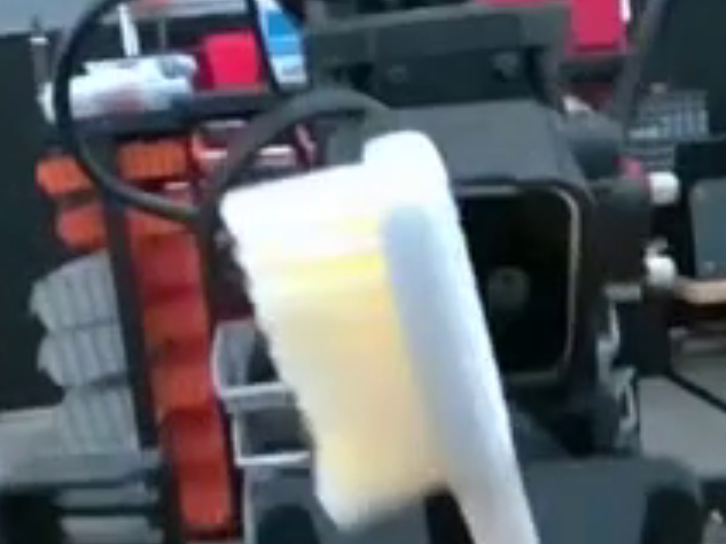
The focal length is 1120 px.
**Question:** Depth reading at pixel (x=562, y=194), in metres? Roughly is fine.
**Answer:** Around 0.2 m.

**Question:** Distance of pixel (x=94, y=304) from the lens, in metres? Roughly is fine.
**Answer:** Around 2.6 m.

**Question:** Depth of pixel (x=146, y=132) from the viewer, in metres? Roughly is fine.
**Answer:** Around 2.5 m.

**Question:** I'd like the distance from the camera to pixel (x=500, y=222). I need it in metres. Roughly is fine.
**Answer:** Around 0.2 m.

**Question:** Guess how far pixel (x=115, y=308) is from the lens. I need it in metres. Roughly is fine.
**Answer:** Around 2.6 m.

